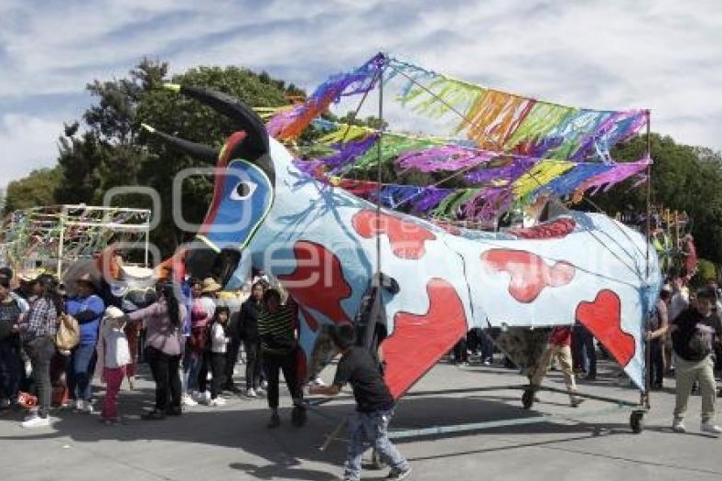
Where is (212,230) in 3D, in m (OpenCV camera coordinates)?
(-1.26, -0.09, 6.48)

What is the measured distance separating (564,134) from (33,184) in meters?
58.9

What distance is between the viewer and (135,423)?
8.21 metres

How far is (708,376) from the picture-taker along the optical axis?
7925mm

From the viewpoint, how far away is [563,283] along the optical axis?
742 cm

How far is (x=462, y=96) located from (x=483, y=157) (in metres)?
1.18

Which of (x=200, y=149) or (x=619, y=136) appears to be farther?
(x=619, y=136)

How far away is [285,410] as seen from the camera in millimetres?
8905

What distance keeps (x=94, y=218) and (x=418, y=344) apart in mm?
25364

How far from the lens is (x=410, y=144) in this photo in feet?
24.9

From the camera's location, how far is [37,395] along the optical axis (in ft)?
26.6

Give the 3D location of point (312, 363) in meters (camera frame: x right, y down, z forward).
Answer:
(-0.47, 1.20, 7.42)

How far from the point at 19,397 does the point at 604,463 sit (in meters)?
6.34

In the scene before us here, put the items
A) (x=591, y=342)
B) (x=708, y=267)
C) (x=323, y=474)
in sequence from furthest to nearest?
(x=708, y=267) → (x=591, y=342) → (x=323, y=474)

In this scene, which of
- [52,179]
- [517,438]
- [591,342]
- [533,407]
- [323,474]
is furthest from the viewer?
[52,179]

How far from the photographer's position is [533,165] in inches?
315

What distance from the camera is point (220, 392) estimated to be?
401 inches

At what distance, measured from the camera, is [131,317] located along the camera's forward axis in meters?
8.23

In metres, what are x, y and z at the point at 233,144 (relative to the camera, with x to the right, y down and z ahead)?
(-1.11, -0.84, 6.62)

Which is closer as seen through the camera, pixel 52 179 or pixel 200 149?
pixel 200 149

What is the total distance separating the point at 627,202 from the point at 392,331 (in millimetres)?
24234

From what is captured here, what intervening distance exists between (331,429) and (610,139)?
13.8 ft

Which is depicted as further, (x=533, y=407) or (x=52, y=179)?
(x=52, y=179)
